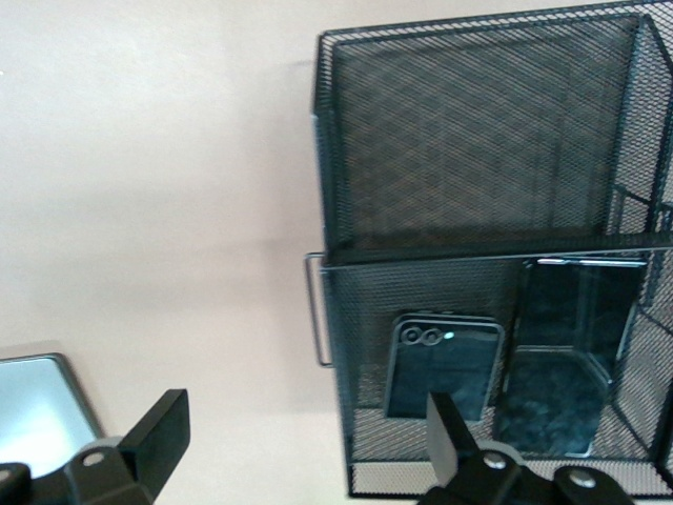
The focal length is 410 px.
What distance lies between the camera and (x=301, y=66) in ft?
1.124

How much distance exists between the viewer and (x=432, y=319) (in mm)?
266

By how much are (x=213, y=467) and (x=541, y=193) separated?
50.5cm

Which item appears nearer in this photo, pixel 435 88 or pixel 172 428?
pixel 172 428

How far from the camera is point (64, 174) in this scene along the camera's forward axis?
0.392 m

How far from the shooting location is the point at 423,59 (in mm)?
332

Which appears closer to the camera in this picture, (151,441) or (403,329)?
(151,441)

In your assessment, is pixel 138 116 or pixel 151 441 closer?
pixel 151 441

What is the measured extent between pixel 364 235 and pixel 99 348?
13.25 inches

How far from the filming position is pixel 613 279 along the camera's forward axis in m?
0.249

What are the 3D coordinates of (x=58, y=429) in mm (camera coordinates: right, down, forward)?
(-355, 222, 509)

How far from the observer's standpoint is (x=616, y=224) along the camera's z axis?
36.0 cm

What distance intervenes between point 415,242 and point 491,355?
0.144m

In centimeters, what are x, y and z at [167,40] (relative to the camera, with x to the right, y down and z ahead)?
(-14.5, -18.1, 34.2)

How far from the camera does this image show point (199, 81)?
0.352m

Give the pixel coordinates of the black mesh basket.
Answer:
(484, 241)

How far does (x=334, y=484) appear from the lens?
0.521m

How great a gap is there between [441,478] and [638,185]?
0.309m
